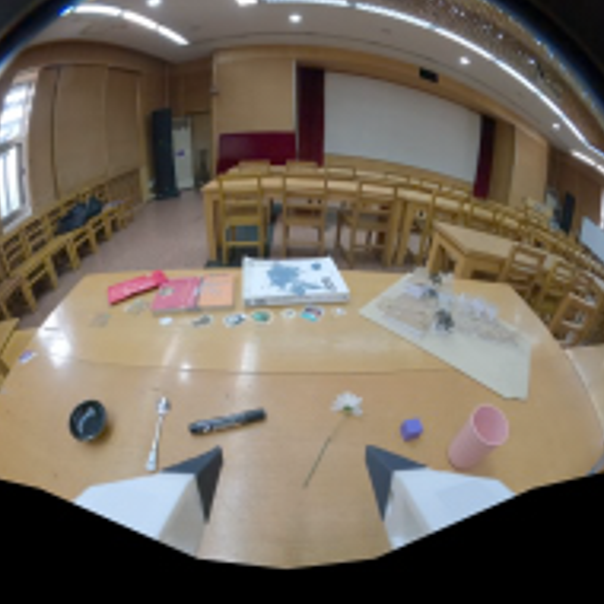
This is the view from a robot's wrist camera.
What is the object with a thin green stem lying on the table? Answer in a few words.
A white flower
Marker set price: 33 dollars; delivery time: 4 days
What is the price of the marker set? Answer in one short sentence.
The marker set costs 33 dollars.
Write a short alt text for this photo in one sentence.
A gripper's view of a wooden table with assorted small objects on it, in a room with rows of wooden chairs and a large screen.
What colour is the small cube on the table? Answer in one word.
Purple
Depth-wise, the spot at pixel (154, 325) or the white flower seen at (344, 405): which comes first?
white flower seen at (344, 405)
